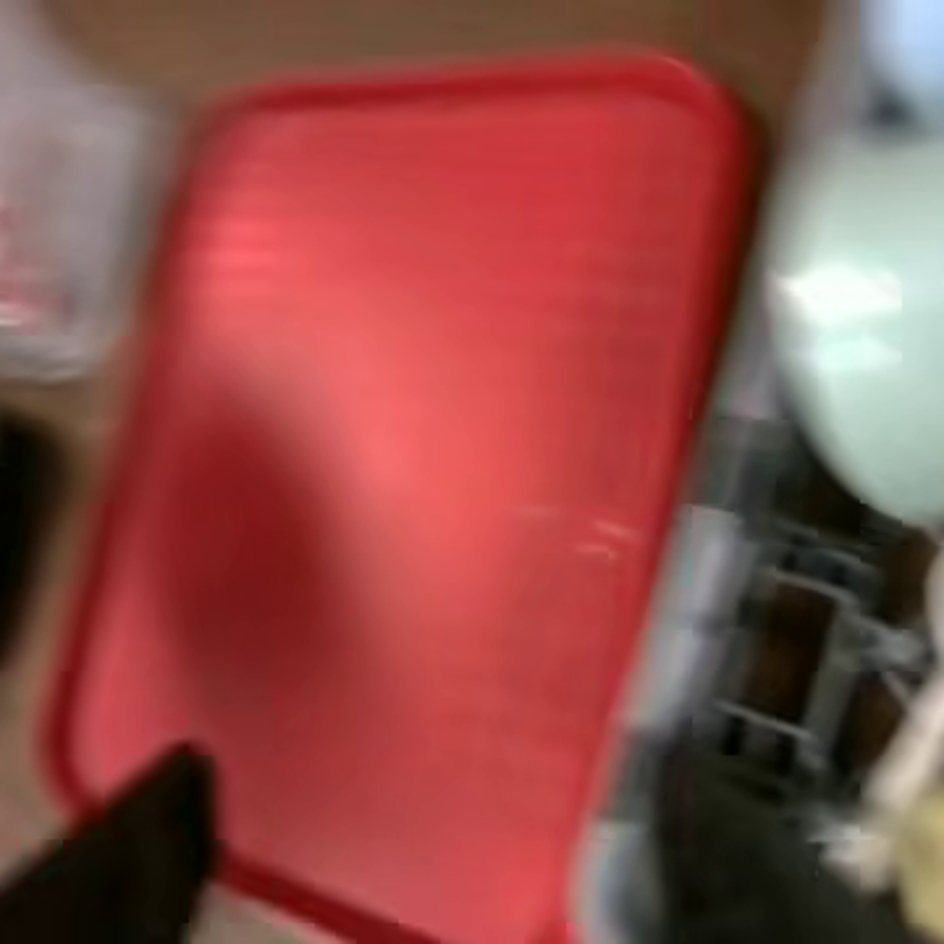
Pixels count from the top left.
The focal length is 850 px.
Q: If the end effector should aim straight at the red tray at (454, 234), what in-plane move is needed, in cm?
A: Right: 0.9 cm and up: 0.3 cm.
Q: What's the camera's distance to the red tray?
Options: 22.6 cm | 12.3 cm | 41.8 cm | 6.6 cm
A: 41.8 cm
